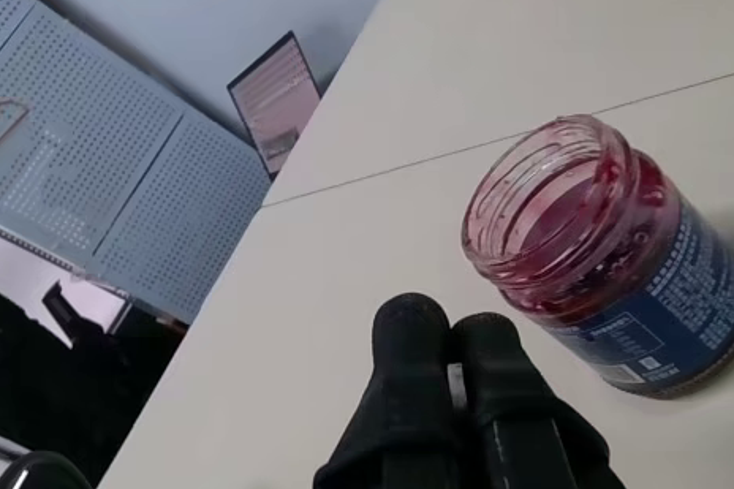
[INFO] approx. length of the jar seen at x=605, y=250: 92mm.
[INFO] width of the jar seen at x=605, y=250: 52mm.
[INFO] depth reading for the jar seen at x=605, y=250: 158mm.
